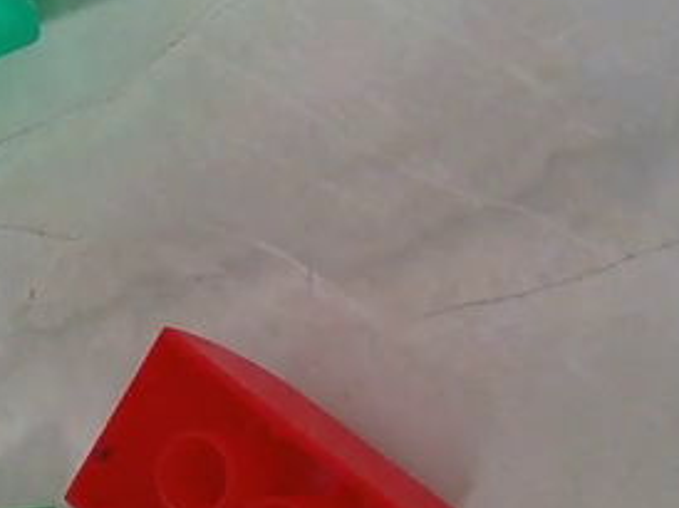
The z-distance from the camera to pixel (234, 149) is 0.171 m.
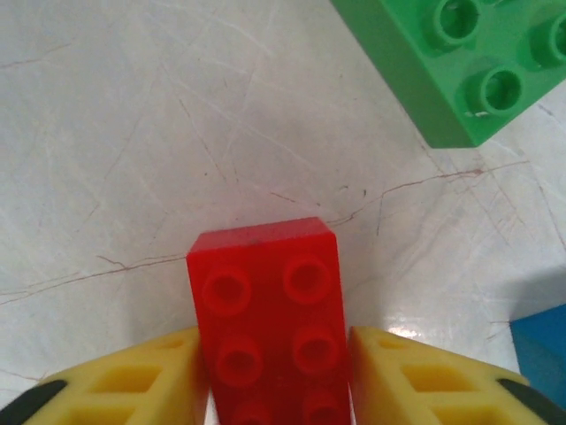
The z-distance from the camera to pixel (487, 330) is 0.100 m.
